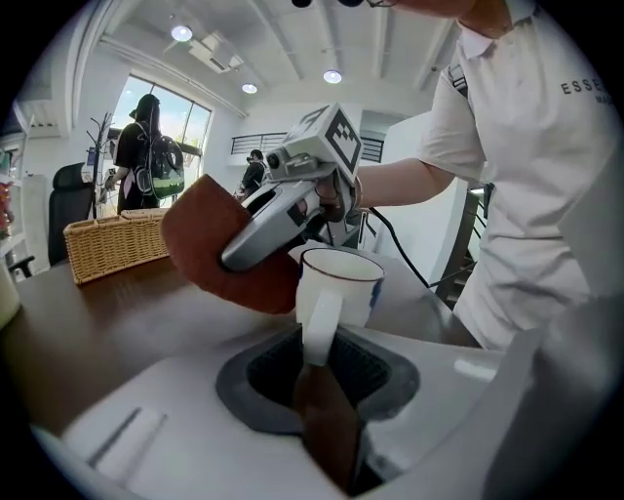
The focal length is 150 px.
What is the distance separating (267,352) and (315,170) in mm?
150

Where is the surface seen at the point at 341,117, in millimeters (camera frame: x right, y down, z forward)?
(31, -137, 121)

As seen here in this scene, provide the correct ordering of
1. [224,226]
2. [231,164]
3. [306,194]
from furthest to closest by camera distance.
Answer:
1. [231,164]
2. [306,194]
3. [224,226]

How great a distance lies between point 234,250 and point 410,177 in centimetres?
31.4

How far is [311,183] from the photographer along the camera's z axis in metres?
0.13

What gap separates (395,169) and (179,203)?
0.31m

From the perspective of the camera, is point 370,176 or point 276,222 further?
point 370,176

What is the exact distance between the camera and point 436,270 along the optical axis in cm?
95.8

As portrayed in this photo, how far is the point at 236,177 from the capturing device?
5484 millimetres

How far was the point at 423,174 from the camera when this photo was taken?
24.0cm

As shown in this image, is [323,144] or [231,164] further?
[231,164]

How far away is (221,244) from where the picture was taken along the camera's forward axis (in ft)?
0.34

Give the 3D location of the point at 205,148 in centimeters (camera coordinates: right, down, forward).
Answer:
(-395.4, -372.5, 409.9)

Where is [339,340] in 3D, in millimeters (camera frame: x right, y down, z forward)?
(17, 56, 81)

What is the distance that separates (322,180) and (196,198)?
0.364ft

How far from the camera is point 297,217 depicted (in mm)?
126

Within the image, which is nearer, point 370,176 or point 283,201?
point 283,201

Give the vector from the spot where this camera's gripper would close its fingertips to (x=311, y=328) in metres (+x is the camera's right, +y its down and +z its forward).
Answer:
(-0.008, -0.004, -0.025)

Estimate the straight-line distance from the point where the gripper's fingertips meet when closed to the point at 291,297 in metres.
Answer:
0.05

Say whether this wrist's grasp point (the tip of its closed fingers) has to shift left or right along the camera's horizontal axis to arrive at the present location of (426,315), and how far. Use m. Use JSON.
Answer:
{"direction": "right", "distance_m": 0.195}

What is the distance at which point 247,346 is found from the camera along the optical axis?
12.6cm

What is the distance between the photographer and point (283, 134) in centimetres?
451.6

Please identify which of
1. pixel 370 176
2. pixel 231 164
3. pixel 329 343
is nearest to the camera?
pixel 329 343

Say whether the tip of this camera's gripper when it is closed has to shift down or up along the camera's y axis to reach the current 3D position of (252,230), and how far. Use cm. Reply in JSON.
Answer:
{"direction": "up", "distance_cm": 6.7}

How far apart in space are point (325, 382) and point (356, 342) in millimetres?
80

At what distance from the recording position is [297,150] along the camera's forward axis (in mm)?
137

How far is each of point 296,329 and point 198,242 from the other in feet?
0.31
